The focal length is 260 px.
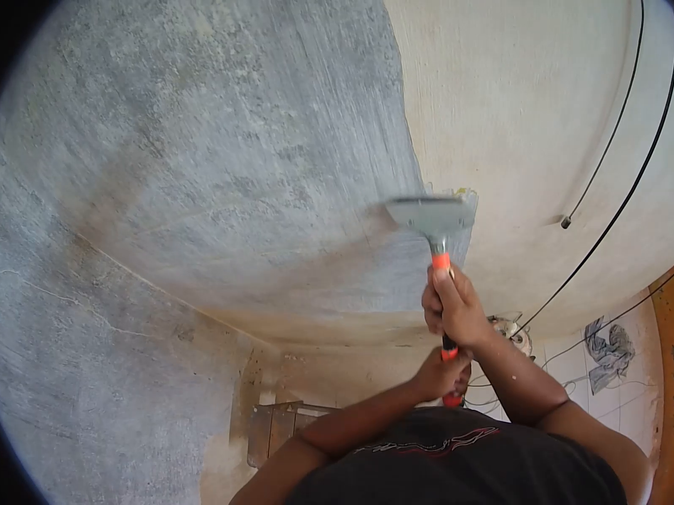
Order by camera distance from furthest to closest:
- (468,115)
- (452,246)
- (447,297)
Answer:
1. (452,246)
2. (447,297)
3. (468,115)

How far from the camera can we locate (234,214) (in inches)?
13.96

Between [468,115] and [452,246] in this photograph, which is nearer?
[468,115]

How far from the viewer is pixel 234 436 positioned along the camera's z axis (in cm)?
93.9

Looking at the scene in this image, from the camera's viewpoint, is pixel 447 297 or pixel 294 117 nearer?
pixel 294 117

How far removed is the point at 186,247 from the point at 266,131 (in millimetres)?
346

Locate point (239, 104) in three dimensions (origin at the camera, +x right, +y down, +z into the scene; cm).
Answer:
(-9.3, -13.7, 19.9)

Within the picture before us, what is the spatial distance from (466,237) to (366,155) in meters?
0.212

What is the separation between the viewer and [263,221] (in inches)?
14.45

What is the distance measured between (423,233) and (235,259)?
36.5cm

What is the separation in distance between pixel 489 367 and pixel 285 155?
36.3cm

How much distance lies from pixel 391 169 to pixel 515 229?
217 millimetres

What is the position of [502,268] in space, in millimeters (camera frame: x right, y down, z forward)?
(320, 28, 429)

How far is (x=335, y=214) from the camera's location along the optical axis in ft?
1.119

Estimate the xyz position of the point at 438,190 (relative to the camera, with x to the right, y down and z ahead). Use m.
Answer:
(0.117, -0.073, 0.278)

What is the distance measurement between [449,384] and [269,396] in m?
1.324

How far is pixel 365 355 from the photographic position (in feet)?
4.406

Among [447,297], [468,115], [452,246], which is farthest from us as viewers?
[452,246]

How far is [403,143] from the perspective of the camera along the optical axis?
228mm

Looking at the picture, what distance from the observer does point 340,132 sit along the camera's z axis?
22.5 cm

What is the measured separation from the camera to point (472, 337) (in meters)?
0.264

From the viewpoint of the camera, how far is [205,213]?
0.355 m
